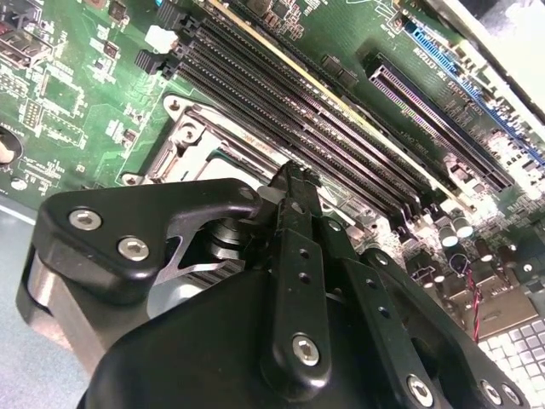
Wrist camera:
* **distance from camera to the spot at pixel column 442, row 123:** 14cm
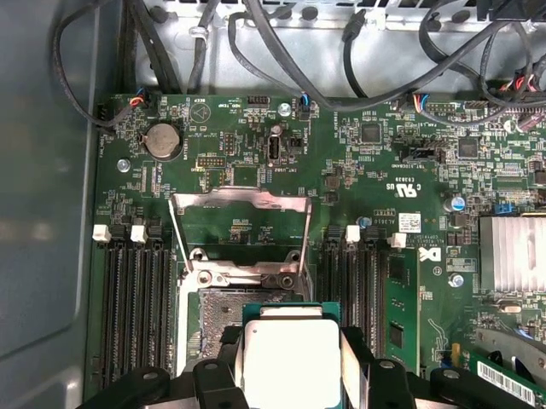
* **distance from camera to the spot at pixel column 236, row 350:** 13cm
